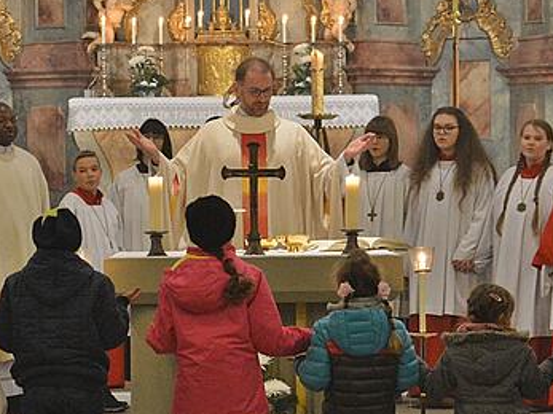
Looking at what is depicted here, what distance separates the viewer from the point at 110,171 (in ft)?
62.3

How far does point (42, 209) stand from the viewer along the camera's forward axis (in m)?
13.6

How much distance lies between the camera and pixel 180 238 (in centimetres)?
1153

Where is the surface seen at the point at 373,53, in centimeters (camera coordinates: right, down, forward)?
(88, -140, 2066)

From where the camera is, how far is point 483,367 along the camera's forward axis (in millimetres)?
8787

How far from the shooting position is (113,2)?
2031 cm

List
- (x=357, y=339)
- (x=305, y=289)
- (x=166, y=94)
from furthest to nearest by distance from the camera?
(x=166, y=94), (x=305, y=289), (x=357, y=339)

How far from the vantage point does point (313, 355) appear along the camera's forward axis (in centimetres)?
881

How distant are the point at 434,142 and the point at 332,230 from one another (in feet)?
7.95

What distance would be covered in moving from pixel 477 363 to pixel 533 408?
5.10 meters

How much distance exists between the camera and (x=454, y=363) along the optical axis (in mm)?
8827

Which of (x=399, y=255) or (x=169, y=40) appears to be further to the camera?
(x=169, y=40)

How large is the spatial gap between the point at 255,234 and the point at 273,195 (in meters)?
1.29

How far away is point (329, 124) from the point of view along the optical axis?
18.6 metres

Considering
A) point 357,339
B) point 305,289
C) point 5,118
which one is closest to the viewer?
point 357,339

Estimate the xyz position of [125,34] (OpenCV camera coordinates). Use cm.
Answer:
(-136, -155, 2044)

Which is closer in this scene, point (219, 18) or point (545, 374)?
point (545, 374)

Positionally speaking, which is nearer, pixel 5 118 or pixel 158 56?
pixel 5 118

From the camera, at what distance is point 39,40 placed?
2087 centimetres

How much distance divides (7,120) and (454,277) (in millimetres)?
2948

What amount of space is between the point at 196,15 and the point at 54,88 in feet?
4.94

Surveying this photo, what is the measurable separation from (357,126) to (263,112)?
7.36 metres

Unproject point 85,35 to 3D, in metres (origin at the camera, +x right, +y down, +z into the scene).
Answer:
(-1.72, -1.54, 20.49)
